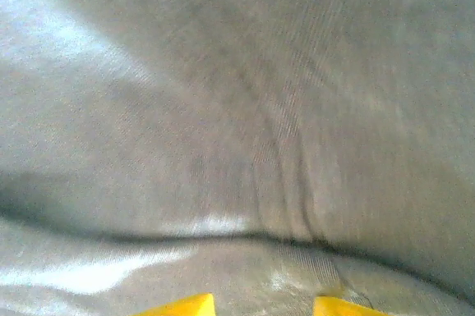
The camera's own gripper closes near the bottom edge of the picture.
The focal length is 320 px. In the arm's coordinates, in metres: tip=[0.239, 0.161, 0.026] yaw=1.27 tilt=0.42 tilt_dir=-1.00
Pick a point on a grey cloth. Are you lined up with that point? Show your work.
Grey cloth: pixel (343, 118)
Spot straight below the gripper: (279, 265)
Gap right in the picture ~ 0.012 m
Gap up in the picture ~ 0.054 m
Picture right, in the arm's axes = (cos(yaw), sin(yaw)) = (cos(1.27), sin(1.27)) = (0.296, 0.955)
Picture up, in the arm's axes = (-sin(yaw), cos(yaw)) = (-0.955, 0.296)
Move = gap right * picture right + gap up * picture up = 0.012 * (0.296, 0.955) + 0.054 * (-0.955, 0.296) = (-0.048, 0.027) m
Goal = tip + move = (0.239, 0.161) + (-0.048, 0.027) = (0.191, 0.188) m
Distance to move = sqrt((-0.048)**2 + 0.027**2) = 0.055 m
Lined up (within 0.02 m)? 0.055 >= 0.02, so no
